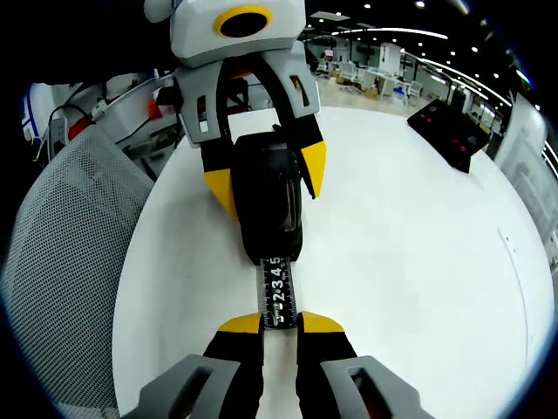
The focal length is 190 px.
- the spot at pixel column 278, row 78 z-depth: 0.099 m.
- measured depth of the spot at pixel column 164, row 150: 1.078 m.
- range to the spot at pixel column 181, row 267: 0.150 m.
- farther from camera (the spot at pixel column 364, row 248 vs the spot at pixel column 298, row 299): The spot at pixel column 364, row 248.
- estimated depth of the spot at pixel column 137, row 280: 0.141 m.
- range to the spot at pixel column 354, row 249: 0.153 m.
